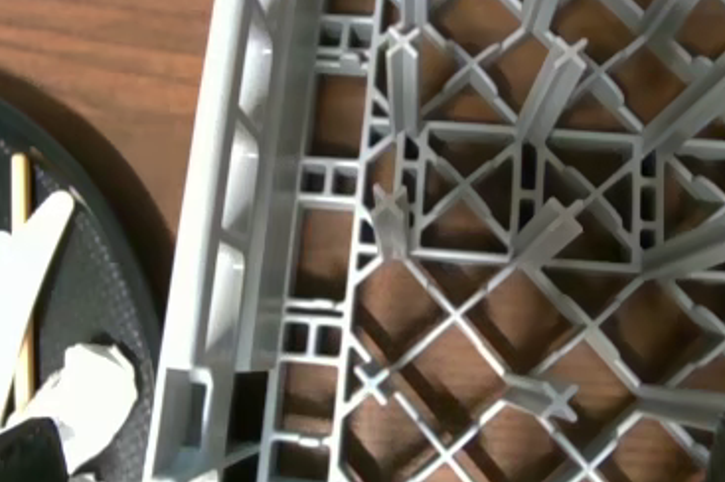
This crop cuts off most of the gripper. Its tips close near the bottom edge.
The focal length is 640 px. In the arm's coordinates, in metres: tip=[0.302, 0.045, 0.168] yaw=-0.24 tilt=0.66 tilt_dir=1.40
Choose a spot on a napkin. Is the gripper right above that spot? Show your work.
Napkin: at (83, 401)
Spot straight below the gripper: (406, 417)
Offset right in the image: about -0.132 m
Offset up in the image: about 0.004 m
Image right, in the arm's axes = (cos(yaw), sin(yaw)) = (cos(-0.24), sin(-0.24)) = (0.971, -0.238)
Image up, in the arm's axes = (-sin(yaw), cos(yaw)) = (0.238, 0.971)
Move = offset right * image right + offset up * image up = -0.132 * (0.971, -0.238) + 0.004 * (0.238, 0.971) = (-0.127, 0.035) m
Goal = tip + move = (0.302, 0.045) + (-0.127, 0.035) = (0.175, 0.080) m
Distance to move = sqrt((-0.127)^2 + 0.035^2) = 0.132 m
Lined up (within 0.02 m)? 0.132 >= 0.02, so no
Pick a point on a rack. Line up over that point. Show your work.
Rack: at (552, 222)
Spot straight below the gripper: (406, 417)
Offset right in the image: about 0.047 m
Offset up in the image: about 0.061 m
Image right, in the arm's axes = (cos(yaw), sin(yaw)) = (cos(-0.24), sin(-0.24)) = (0.971, -0.238)
Image up, in the arm's axes = (-sin(yaw), cos(yaw)) = (0.238, 0.971)
Move = offset right * image right + offset up * image up = 0.047 * (0.971, -0.238) + 0.061 * (0.238, 0.971) = (0.060, 0.048) m
Goal = tip + move = (0.302, 0.045) + (0.060, 0.048) = (0.362, 0.093) m
Distance to move = sqrt(0.060^2 + 0.048^2) = 0.077 m
Already lined up (within 0.02 m)? 0.077 >= 0.02, so no
